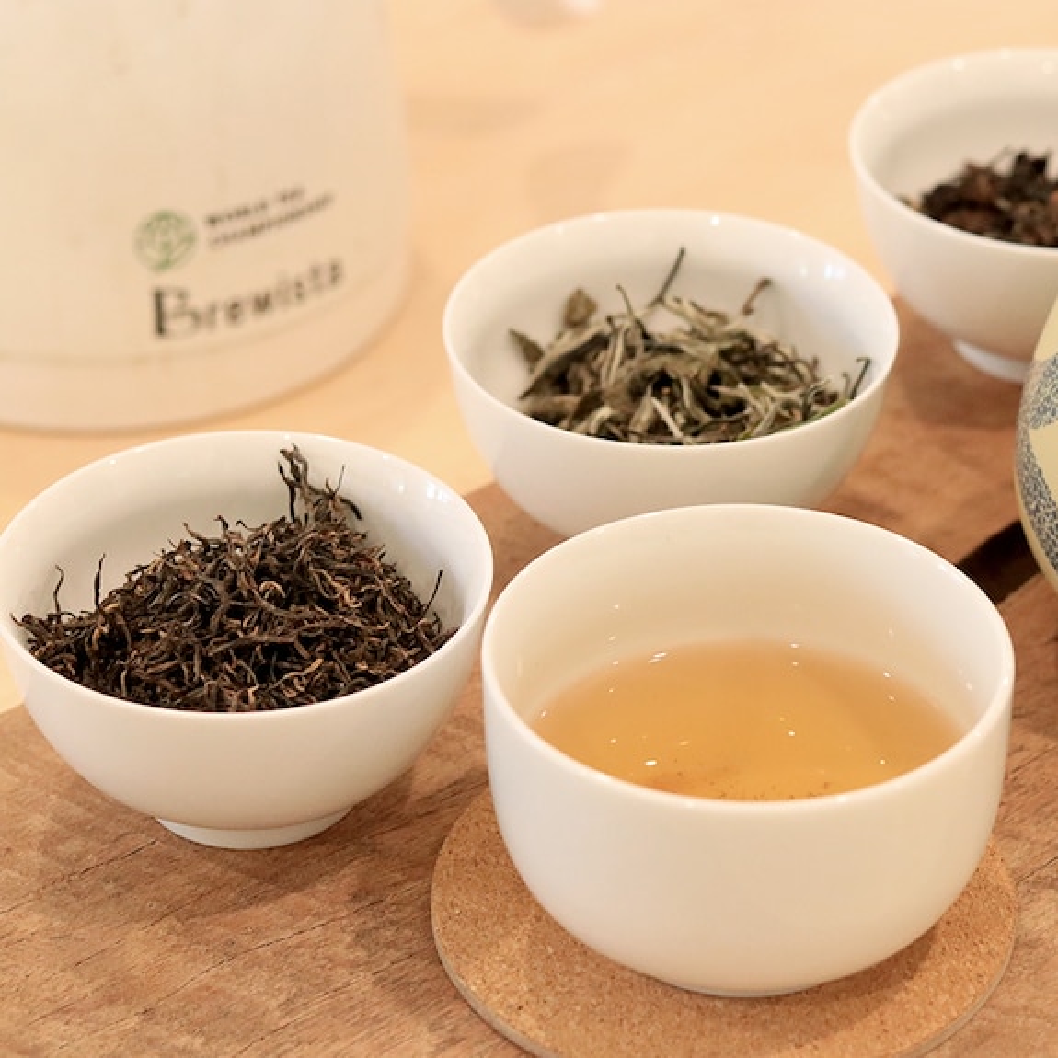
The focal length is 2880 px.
Prompt: Depth of the bowl of black tea leaves at (x=1022, y=177) from the viewer? I need it in centimeters. Format: JSON
Response: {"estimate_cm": 63.0}

Prompt: Tell me the distance between the camera and the white ceramic bowl at (x=744, y=851). I need it in centimeters. Format: JSON
Response: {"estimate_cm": 42.3}

Prompt: Estimate depth: the point at (x=663, y=891). I need it in centimeters. Format: JSON
Response: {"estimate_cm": 43.0}

Prompt: Estimate how far the white ceramic bowl at (x=744, y=851) lies from the bowl of black tea leaves at (x=1022, y=177) in the physical scene. I need it in centimeters. Format: JSON
Response: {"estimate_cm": 24.8}

Prompt: Estimate the distance between the camera and the point at (x=214, y=900). I need it in centimeters. Format: JSON
Response: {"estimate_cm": 47.9}

Prompt: Check whether the distance from the camera to the point at (x=516, y=105) exceeds 45 cm. Format: JSON
Response: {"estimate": true}

